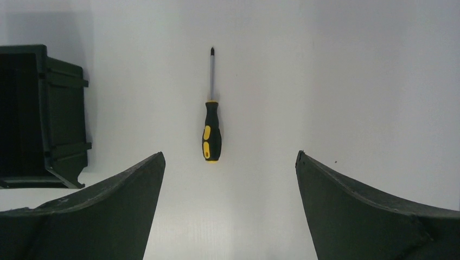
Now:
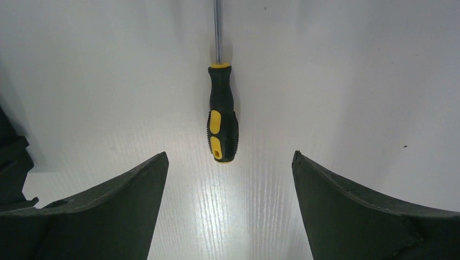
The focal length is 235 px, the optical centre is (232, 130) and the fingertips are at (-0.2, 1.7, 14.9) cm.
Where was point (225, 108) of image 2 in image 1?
[213, 124]
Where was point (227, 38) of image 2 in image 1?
[216, 89]
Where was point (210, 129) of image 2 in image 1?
[204, 137]
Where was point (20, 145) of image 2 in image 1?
[84, 146]
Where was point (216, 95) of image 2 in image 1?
[208, 116]
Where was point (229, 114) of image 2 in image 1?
[215, 128]
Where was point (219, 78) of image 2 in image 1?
[211, 107]
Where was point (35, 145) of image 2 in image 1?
[94, 150]
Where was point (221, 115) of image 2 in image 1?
[210, 128]
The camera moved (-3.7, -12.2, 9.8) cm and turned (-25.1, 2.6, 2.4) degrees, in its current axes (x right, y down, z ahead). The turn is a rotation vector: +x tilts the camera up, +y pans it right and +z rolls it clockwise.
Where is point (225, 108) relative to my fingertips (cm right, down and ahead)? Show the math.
Match in image 1: (213, 124)
Lens distortion: small
With the camera's turn undone = (213, 124) rotated by (25.1, -2.6, -2.4) degrees = (197, 13)
Disparity in y = 13 - 108 = -95 px
Pixels from centre = 13 - 130 = -117 px
Depth = (focal length * move down - pixels from centre * move ahead) / disparity = (235 * (-12.2) - (-117) * 9.8) / (-95) = (-2867 - (-1146.6)) / (-95) = -1720.4 / (-95) = 18.1 cm
Right of the camera = (x - centre x) * depth / focal length = (225 - 232) * 18.1 / 235 = -0.5 cm
Down from the camera = (y - centre y) * depth / focal length = (108 - 130) * 18.1 / 235 = -1.7 cm
Offset = (right, down, depth) - fingertips = (-0.5, -1.7, 18.1) - (-0.2, 1.7, 14.9) = (-0.3, -3.4, 3.2) cm
Would closing now pinch that exact spot? no
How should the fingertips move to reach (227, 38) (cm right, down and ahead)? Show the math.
Match in image 1: (216, 89)
Lens distortion: small
With the camera's turn undone = (216, 89) rotated by (25.1, -2.6, -2.4) degrees = (196, -34)
Disparity in y = -34 - 38 = -72 px
Pixels from centre = -34 - 130 = -164 px
Depth = (focal length * move down - pixels from centre * move ahead) / disparity = (235 * (-12.2) - (-164) * 9.8) / (-72) = (-2867 - (-1607.2)) / (-72) = -1259.8 / (-72) = 17.5 cm
Right of the camera = (x - centre x) * depth / focal length = (227 - 232) * 17.5 / 235 = -0.4 cm
Down from the camera = (y - centre y) * depth / focal length = (38 - 130) * 17.5 / 235 = -6.9 cm
Offset = (right, down, depth) - fingertips = (-0.4, -6.9, 17.5) - (-0.2, 1.7, 14.9) = (-0.2, -8.6, 2.6) cm
Would closing now pinch that exact spot? no
